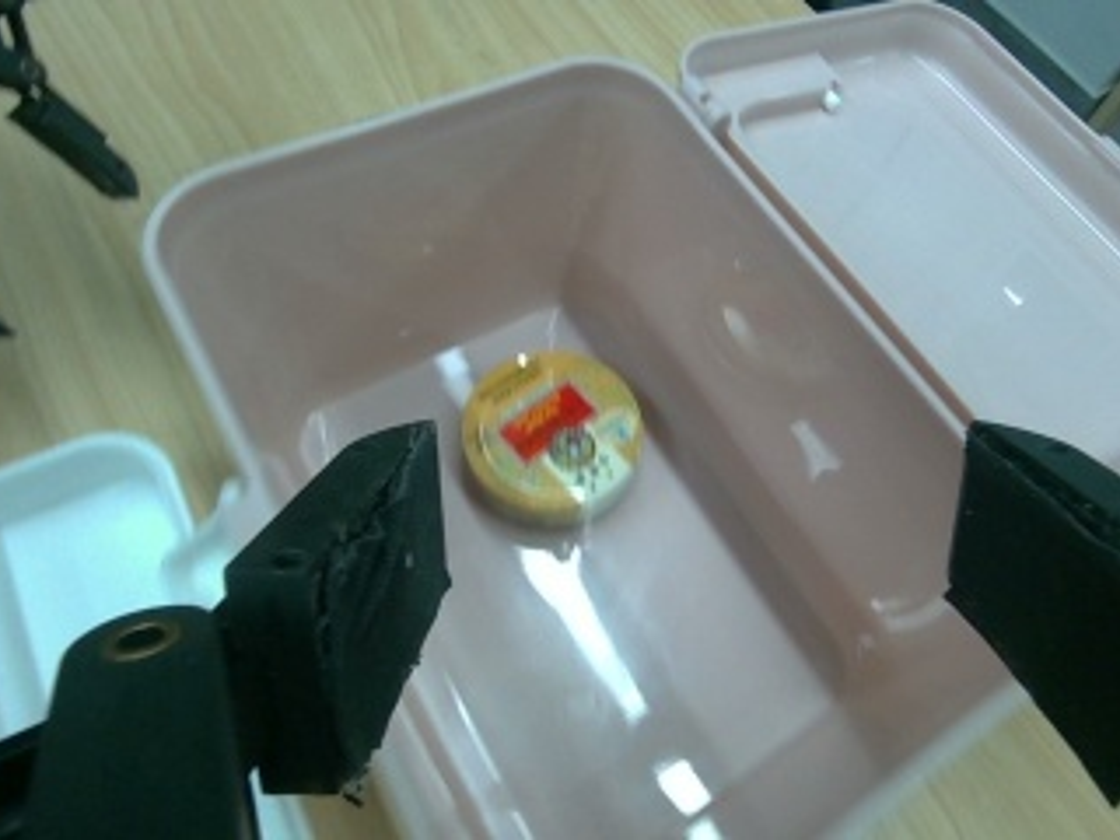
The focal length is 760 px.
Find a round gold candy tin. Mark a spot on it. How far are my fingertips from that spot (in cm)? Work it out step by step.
Where the fingertips would meet: at (692, 463), depth ≈ 11.2 cm
Round gold candy tin: at (554, 425), depth ≈ 30.1 cm
Forward = object depth - fingertip depth = 30.1 - 11.2 = 18.9 cm
Right of the fingertips ≈ -3.9 cm
Down from the fingertips ≈ -0.4 cm
Total distance = sqrt(forward^2 + right^2 + down^2) = sqrt(18.9^2 + (-3.9)^2 + (-0.4)^2) = 19.3 cm
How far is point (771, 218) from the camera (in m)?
0.233
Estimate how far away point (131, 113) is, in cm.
36.9
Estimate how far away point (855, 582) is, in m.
0.286
